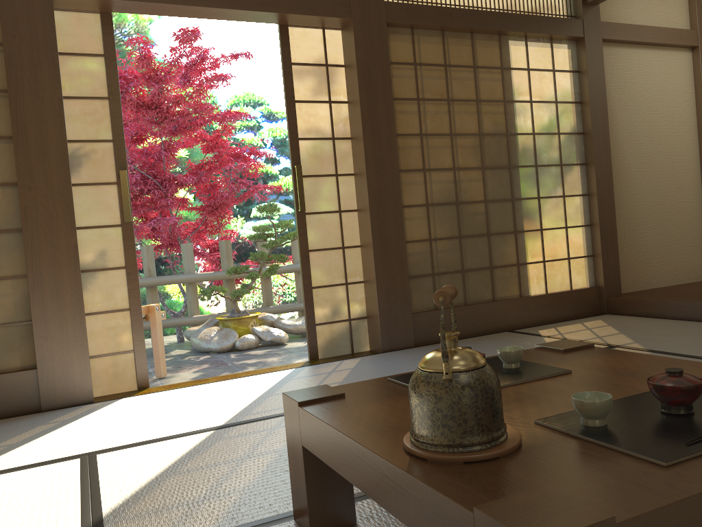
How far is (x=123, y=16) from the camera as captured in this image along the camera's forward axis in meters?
9.46

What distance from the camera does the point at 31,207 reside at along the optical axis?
10.6 ft

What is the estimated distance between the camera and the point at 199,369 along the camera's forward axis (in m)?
4.66

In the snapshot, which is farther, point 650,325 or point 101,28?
point 650,325

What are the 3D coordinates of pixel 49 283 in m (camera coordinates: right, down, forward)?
(-1.62, 0.11, 3.26)

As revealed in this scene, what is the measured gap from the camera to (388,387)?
163 centimetres

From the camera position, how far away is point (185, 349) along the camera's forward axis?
5.78 meters

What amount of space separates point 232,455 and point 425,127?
2.86 meters

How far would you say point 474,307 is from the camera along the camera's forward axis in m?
4.44

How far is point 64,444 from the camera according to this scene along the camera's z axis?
2.57 meters

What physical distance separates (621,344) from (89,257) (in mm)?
3167

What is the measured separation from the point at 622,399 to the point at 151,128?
636 cm

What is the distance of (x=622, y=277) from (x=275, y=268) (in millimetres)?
3151

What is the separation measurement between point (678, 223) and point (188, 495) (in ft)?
16.4

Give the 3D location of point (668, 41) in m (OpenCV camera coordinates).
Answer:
(2.75, -1.92, 5.25)

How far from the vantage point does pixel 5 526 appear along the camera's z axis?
178 centimetres

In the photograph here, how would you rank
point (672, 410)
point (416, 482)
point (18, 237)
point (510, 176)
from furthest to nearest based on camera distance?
point (510, 176)
point (18, 237)
point (672, 410)
point (416, 482)

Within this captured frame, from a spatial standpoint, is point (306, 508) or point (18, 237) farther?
point (18, 237)

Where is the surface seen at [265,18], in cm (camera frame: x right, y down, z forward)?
(-54, -156, 387)

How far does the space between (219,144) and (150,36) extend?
3.56 metres

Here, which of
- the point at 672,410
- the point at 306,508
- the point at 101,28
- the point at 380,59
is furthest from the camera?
the point at 380,59

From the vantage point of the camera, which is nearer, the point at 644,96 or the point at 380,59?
the point at 380,59

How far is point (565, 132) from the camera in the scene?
4.87m
